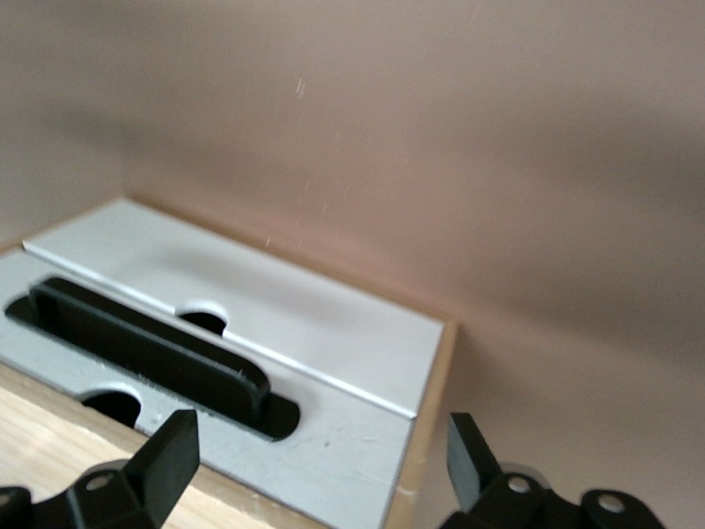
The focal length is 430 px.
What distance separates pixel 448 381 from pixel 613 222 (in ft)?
0.635

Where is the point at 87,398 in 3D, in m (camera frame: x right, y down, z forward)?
(-0.147, 0.072, 0.232)

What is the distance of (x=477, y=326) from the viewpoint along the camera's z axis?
0.351 meters

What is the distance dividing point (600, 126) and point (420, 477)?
0.758ft

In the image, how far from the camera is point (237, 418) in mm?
231

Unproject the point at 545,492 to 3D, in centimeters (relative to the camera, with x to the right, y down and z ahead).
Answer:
(4.6, 5.4, 10.2)

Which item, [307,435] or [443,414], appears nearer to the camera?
[307,435]

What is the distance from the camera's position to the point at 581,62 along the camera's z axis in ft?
0.797

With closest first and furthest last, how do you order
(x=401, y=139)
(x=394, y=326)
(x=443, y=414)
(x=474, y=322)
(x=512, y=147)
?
(x=512, y=147), (x=401, y=139), (x=394, y=326), (x=474, y=322), (x=443, y=414)

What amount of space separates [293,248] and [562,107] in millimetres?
229

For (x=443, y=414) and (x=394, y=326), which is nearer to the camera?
(x=394, y=326)

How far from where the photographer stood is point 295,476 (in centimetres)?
21.3

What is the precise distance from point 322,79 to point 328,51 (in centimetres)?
1.9

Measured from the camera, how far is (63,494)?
102 mm

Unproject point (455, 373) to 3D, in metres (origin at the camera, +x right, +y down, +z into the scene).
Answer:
(0.090, 0.096, 0.382)

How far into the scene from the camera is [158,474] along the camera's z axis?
12.0cm

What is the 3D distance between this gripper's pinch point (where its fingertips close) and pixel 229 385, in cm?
9.1

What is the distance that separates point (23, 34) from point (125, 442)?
361 mm

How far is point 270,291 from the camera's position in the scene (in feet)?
1.070

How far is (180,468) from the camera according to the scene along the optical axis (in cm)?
13.4

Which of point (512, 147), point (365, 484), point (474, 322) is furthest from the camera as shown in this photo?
point (474, 322)

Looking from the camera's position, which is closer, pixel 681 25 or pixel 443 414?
pixel 681 25

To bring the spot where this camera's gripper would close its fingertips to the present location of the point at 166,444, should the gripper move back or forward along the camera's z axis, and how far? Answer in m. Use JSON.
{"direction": "back", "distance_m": 0.038}

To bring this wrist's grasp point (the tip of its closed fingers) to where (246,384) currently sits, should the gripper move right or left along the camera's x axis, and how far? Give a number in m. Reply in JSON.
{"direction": "left", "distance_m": 0.047}

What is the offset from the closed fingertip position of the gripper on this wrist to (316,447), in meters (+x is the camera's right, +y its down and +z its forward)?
(-0.010, 0.038, 0.065)

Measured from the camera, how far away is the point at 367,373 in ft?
0.914

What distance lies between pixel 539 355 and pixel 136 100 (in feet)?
1.295
